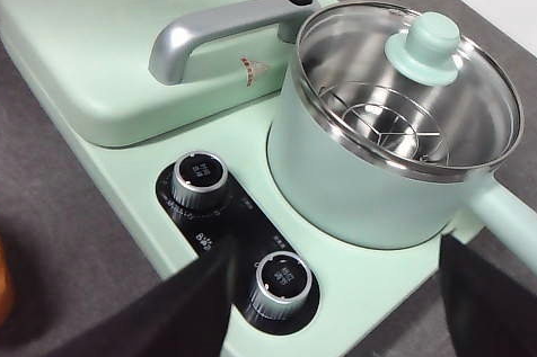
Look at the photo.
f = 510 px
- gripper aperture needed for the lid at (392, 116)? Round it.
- Edge to edge, the lid at (392, 116) spans 10 cm.
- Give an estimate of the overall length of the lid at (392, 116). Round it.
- The real-world length of the lid at (392, 116) comes to approximately 15 cm.
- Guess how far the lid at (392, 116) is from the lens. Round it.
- Looking through the camera, the lid at (392, 116) is about 39 cm away.
